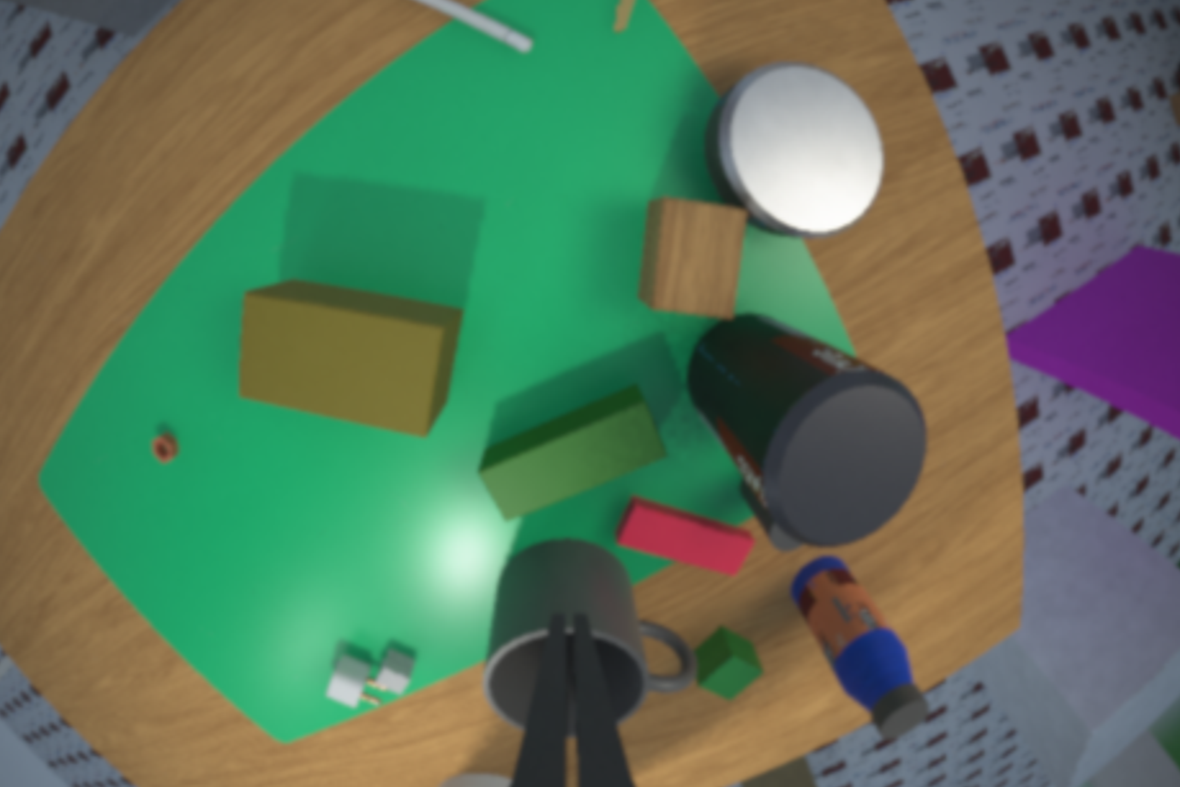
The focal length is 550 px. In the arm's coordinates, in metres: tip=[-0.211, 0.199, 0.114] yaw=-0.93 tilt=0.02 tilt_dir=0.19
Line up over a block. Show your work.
Block: at (572, 453)
Where the gripper would land: (563, 460)
Error right in the image ≈ 0.003 m
Error up in the image ≈ 0.003 m
Image right, in the arm's axes = (cos(yaw), sin(yaw)) = (cos(-0.93), sin(-0.93)) = (0.598, -0.802)
Image up, in the arm's axes = (-sin(yaw), cos(yaw)) = (0.802, 0.598)
Move = error right · image right + error up · image up = 0.003 · (0.598, -0.802) + 0.003 · (0.802, 0.598) = (0.004, -0.001) m
Goal = tip + move = (-0.211, 0.199) + (0.004, -0.001) = (-0.207, 0.198) m
Distance to move = √(0.004² + (-0.001)²) = 0.004 m
Lined up before the move (within 0.02 m)? 0.004 < 0.02, so yes
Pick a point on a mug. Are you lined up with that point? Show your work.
Mug: at (572, 587)
Where the gripper would land: (563, 460)
Error right in the image ≈ 0.001 m
Error up in the image ≈ -0.063 m
Image right, in the arm's axes = (cos(yaw), sin(yaw)) = (cos(-0.93), sin(-0.93)) = (0.598, -0.802)
Image up, in the arm's axes = (-sin(yaw), cos(yaw)) = (0.802, 0.598)
Move = error right · image right + error up · image up = 0.001 · (0.598, -0.802) + (-0.063) · (0.802, 0.598) = (-0.050, -0.038) m
Goal = tip + move = (-0.211, 0.199) + (-0.050, -0.038) = (-0.261, 0.161) m
Distance to move = √((-0.050)² + (-0.038)²) = 0.063 m
Lined up (within 0.02 m)? 0.063 ≥ 0.02, so no
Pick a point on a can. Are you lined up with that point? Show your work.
Can: at (808, 428)
Where the gripper would land: (563, 460)
Error right in the image ≈ 0.074 m
Error up in the image ≈ 0.048 m
Image right, in the arm's axes = (cos(yaw), sin(yaw)) = (cos(-0.93), sin(-0.93)) = (0.598, -0.802)
Image up, in the arm's axes = (-sin(yaw), cos(yaw)) = (0.802, 0.598)
Move = error right · image right + error up · image up = 0.074 · (0.598, -0.802) + 0.048 · (0.802, 0.598) = (0.083, -0.031) m
Goal = tip + move = (-0.211, 0.199) + (0.083, -0.031) = (-0.128, 0.168) m
Distance to move = √(0.083² + (-0.031)²) = 0.089 m
Lined up (within 0.02 m)? 0.089 ≥ 0.02, so no
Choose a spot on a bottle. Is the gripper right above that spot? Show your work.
Bottle: at (859, 646)
Where the gripper would land: (563, 460)
Error right in the image ≈ 0.156 m
Error up in the image ≈ -0.092 m
Image right, in the arm's axes = (cos(yaw), sin(yaw)) = (cos(-0.93), sin(-0.93)) = (0.598, -0.802)
Image up, in the arm's axes = (-sin(yaw), cos(yaw)) = (0.802, 0.598)
Move = error right · image right + error up · image up = 0.156 · (0.598, -0.802) + (-0.092) · (0.802, 0.598) = (0.020, -0.180) m
Goal = tip + move = (-0.211, 0.199) + (0.020, -0.180) = (-0.191, 0.019) m
Distance to move = √(0.020² + (-0.180)²) = 0.181 m
Lined up (within 0.02 m)? 0.181 ≥ 0.02, so no
